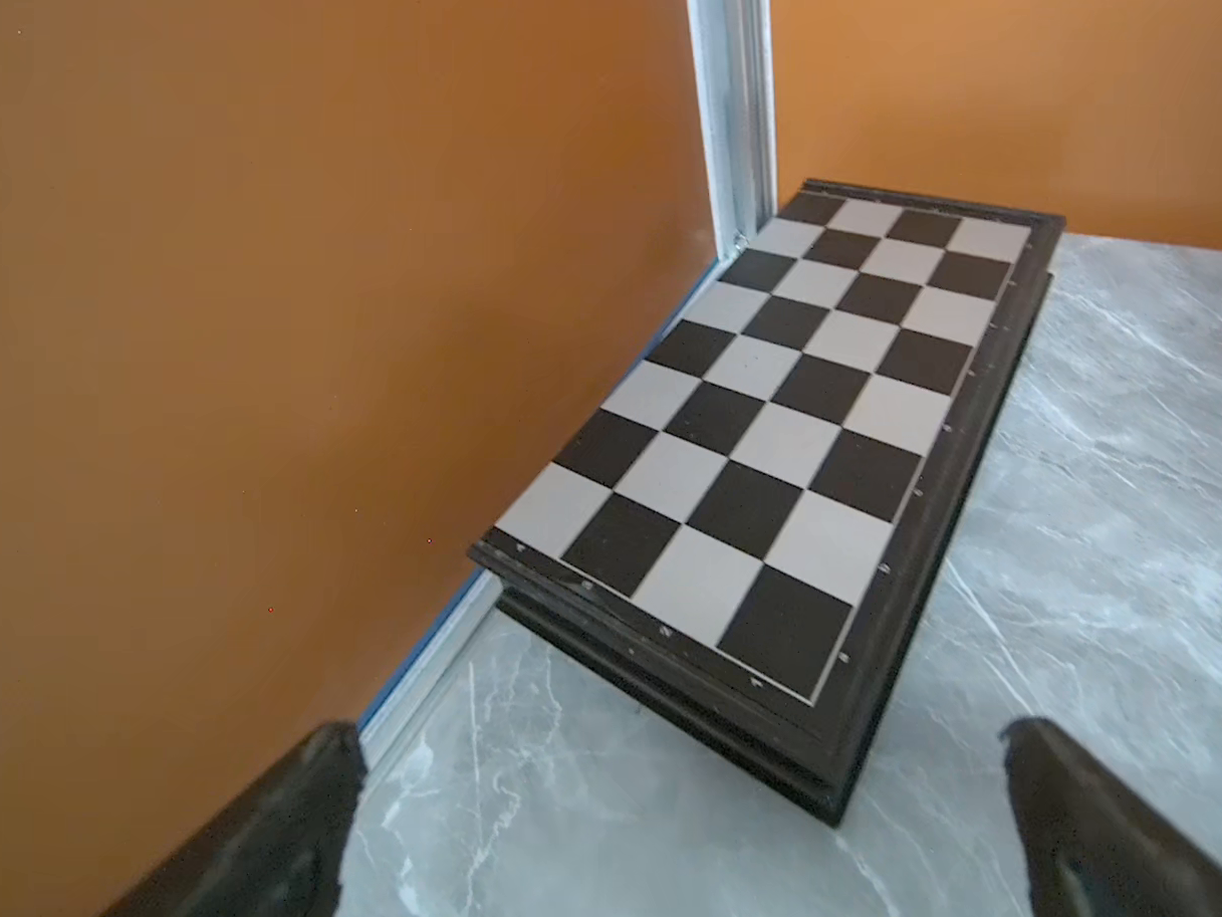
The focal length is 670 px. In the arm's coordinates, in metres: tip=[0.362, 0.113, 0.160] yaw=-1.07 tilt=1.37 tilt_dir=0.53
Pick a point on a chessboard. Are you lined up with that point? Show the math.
Chessboard: at (719, 546)
Spot straight below the gripper: below the image
Gap right in the image ≈ -0.001 m
Gap up in the image ≈ 0.118 m
Image right, in the arm's axes = (cos(yaw), sin(yaw)) = (cos(-1.07), sin(-1.07)) = (0.480, -0.877)
Image up, in the arm's axes = (-sin(yaw), cos(yaw)) = (0.877, 0.480)
Move = gap right * image right + gap up * image up = -0.001 * (0.480, -0.877) + 0.118 * (0.877, 0.480) = (0.103, 0.058) m
Goal = tip + move = (0.362, 0.113) + (0.103, 0.058) = (0.465, 0.171) m
Length of the move = sqrt(0.103^2 + 0.058^2) = 0.118 m
Lined up (within 0.02 m)? 0.118 >= 0.02, so no
